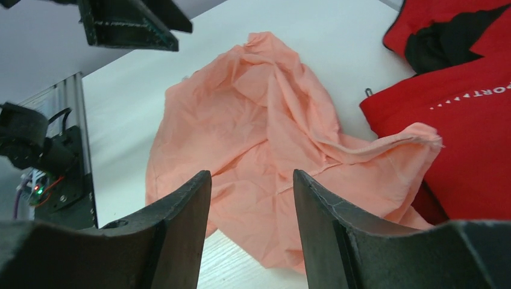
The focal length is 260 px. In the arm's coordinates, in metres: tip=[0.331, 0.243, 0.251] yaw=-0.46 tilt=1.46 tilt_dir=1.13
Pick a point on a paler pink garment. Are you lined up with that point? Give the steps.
Paler pink garment: pixel (249, 126)
Spot straight below the gripper: (285, 239)
Error right in the picture ≈ -0.049 m
Error up in the picture ≈ 0.181 m
Picture right, in the arm's axes = (cos(yaw), sin(yaw)) = (cos(-0.46), sin(-0.46)) = (0.896, -0.444)
Picture up, in the arm's axes = (-sin(yaw), cos(yaw)) = (0.444, 0.896)
Move = error right × picture right + error up × picture up = -0.049 × (0.896, -0.444) + 0.181 × (0.444, 0.896) = (0.036, 0.184) m
Target = tip + move = (0.331, 0.243) + (0.036, 0.184) = (0.367, 0.427) m
Length of the move = √(0.036² + 0.184²) = 0.187 m
Lined up (within 0.02 m)? 0.187 ≥ 0.02, so no
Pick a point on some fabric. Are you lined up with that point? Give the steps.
Fabric: pixel (455, 99)
Spot straight below the gripper: (285, 239)
Error right in the picture ≈ 0.205 m
Error up in the picture ≈ 0.134 m
Picture right, in the arm's axes = (cos(yaw), sin(yaw)) = (cos(-0.46), sin(-0.46)) = (0.896, -0.444)
Picture up, in the arm's axes = (-sin(yaw), cos(yaw)) = (0.444, 0.896)
Move = error right × picture right + error up × picture up = 0.205 × (0.896, -0.444) + 0.134 × (0.444, 0.896) = (0.243, 0.029) m
Target = tip + move = (0.331, 0.243) + (0.243, 0.029) = (0.574, 0.272) m
Length of the move = √(0.243² + 0.029²) = 0.245 m
Lined up (within 0.02 m)? 0.245 ≥ 0.02, so no
